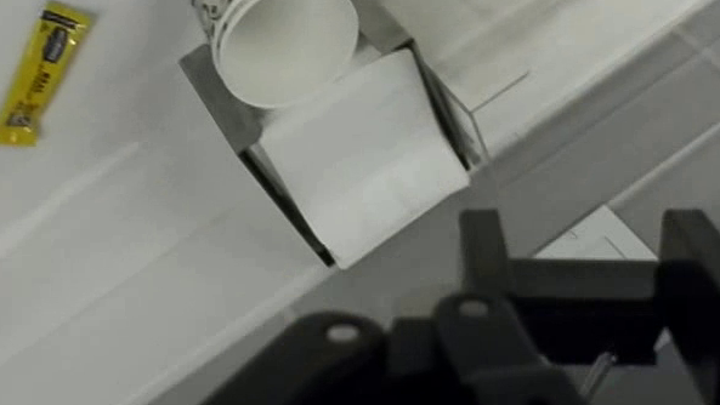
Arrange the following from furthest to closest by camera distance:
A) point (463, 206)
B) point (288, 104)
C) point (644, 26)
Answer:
point (463, 206)
point (644, 26)
point (288, 104)

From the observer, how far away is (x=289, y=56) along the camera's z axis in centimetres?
53.9

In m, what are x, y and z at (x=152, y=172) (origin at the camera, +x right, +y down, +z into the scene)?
(-0.158, -0.023, 0.695)

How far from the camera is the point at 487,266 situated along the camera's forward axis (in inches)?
5.68

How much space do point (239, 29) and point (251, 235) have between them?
291 millimetres

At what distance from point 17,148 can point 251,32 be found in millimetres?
211

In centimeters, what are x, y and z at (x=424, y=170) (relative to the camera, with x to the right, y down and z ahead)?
(5.0, -2.5, 68.5)

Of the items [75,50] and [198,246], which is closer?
[75,50]

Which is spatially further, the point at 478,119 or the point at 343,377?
the point at 478,119

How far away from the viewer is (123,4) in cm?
58.8

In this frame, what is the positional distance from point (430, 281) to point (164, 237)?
8.76 inches

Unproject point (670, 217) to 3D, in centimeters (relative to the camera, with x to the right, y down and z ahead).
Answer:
(5.8, 0.3, 16.2)

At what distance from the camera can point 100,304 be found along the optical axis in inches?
29.80

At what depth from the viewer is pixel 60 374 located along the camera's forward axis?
0.787 metres

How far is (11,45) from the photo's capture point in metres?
0.574

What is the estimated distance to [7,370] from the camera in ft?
2.485

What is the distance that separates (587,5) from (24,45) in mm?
373

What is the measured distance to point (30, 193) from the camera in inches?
25.88

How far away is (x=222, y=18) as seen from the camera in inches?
19.03

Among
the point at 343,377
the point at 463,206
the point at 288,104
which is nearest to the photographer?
the point at 343,377

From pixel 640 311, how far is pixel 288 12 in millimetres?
402

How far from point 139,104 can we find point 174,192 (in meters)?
0.095

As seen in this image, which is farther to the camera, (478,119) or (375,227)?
(375,227)
